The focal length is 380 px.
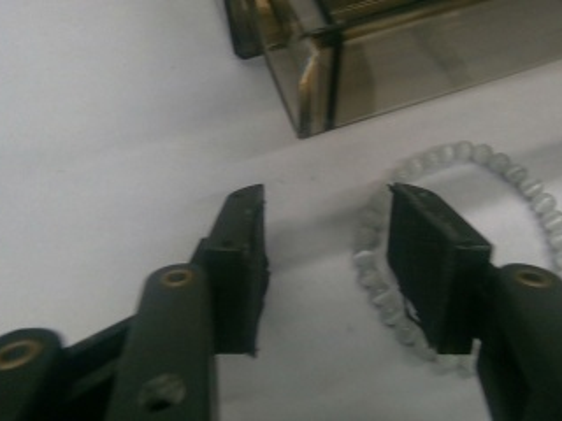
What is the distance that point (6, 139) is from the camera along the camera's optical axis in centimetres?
13.3

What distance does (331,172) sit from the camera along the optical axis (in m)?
0.119

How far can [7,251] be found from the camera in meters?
0.115

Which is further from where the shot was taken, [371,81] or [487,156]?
[487,156]

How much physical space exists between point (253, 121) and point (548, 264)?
9.8cm

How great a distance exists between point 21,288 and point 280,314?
74 millimetres

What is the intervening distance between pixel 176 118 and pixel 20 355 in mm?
94

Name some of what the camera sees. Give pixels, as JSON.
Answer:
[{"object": "bracelet", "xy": [533, 192]}]

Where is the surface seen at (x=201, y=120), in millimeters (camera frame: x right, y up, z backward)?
(-27, 31, -131)

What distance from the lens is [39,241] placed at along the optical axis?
11.6 centimetres

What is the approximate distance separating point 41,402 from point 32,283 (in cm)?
7.2

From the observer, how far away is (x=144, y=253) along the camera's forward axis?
0.111 metres

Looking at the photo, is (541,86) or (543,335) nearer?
(543,335)

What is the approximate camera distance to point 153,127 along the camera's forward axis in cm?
13.1

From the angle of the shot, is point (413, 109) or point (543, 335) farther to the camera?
point (413, 109)

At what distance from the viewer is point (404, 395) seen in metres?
0.091

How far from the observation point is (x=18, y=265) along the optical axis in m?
0.112

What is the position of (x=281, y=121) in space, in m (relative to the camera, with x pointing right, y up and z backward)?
(0.000, 0.030, -0.128)
